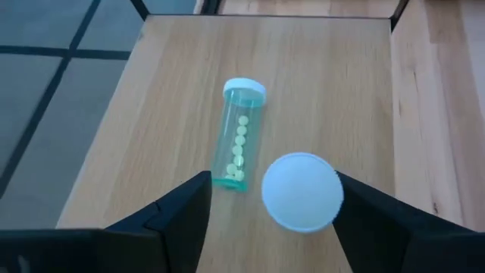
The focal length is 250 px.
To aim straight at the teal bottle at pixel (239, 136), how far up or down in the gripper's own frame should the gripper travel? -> 0.006 metres up
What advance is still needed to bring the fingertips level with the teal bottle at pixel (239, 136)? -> 0.042 metres
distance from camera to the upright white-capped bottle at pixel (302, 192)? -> 0.082 metres
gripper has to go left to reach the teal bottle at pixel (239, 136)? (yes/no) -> yes
